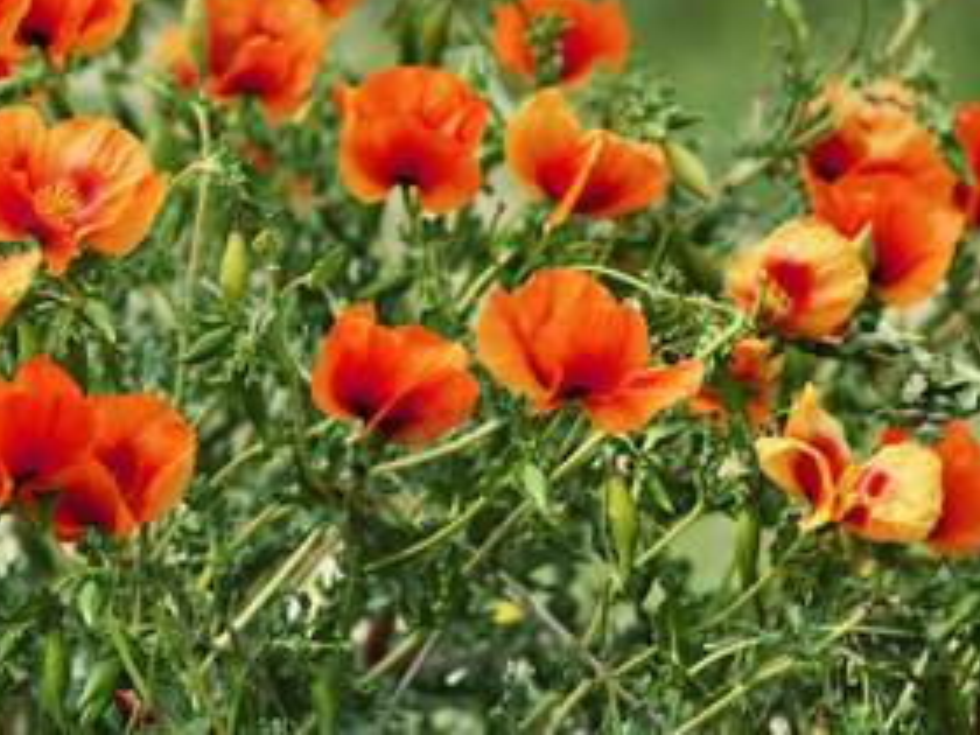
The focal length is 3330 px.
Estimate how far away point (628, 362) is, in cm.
73.2
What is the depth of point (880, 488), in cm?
75.3
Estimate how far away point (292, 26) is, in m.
0.848
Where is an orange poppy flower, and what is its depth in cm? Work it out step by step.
Position in the image: (579, 351)
Edges: (484, 309), (687, 397)
Apparent size = √((687 − 484)² + (397 − 309)²) = 221 px
Physical size ≈ 4.9 cm
Distance = focal length × physical size ÷ apparent size = 3330 × 4.9 ÷ 221 = 73.8 cm
